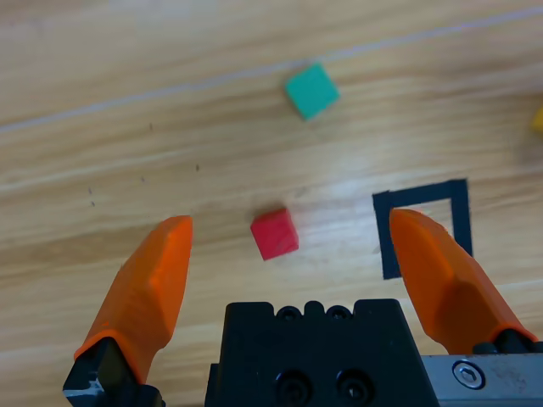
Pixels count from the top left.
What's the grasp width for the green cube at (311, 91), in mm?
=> 41
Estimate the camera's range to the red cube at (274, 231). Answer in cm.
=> 34.8
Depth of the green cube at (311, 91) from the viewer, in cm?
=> 32.0
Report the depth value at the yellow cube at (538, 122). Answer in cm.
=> 34.1
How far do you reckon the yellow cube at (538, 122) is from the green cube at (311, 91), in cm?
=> 23.9
